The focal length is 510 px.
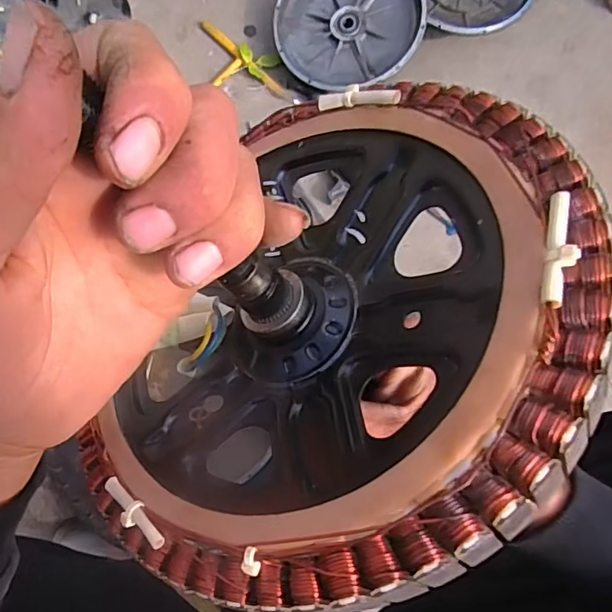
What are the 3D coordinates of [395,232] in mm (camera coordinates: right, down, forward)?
(32, -26, 202)

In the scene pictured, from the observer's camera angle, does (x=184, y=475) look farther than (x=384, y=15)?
No

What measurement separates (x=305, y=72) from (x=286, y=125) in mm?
654

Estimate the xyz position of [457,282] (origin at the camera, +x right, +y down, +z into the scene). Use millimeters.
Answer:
(46, -6, 173)

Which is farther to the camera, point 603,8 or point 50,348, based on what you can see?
point 603,8

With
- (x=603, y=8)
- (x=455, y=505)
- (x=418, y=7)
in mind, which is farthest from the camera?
(x=603, y=8)

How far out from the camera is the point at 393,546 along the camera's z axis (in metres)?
0.137

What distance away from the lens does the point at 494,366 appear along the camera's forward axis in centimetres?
14.5

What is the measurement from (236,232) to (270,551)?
0.094m

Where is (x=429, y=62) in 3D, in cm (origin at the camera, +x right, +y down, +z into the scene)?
(19.1, -38.9, 92.1)

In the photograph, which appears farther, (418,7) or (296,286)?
(418,7)

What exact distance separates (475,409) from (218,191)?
88 mm

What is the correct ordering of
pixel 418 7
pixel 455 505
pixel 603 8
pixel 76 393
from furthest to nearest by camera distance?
1. pixel 603 8
2. pixel 418 7
3. pixel 76 393
4. pixel 455 505

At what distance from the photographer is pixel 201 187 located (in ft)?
0.417

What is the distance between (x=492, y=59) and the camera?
2.934ft

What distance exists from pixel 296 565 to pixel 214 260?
0.301 feet

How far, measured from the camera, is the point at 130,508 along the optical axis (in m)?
0.168

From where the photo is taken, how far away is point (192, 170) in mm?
126

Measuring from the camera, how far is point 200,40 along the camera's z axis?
2.826ft

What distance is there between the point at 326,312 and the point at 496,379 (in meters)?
0.071

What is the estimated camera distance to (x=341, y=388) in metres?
0.180

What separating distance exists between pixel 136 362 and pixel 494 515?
0.119 metres

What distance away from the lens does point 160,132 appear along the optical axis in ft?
0.396
